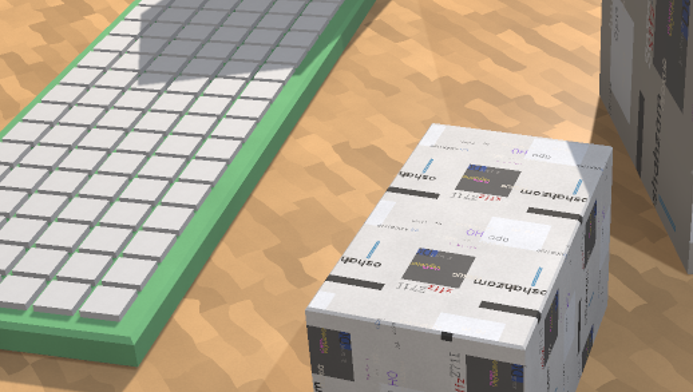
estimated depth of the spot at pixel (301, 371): 0.482 m.
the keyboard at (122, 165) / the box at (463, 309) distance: 0.240 m.
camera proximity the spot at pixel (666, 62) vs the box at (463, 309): The box at (463, 309).
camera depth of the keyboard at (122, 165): 0.584 m.
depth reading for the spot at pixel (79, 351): 0.493 m.
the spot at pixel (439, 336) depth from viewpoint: 0.382 m.
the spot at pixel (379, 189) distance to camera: 0.584 m.
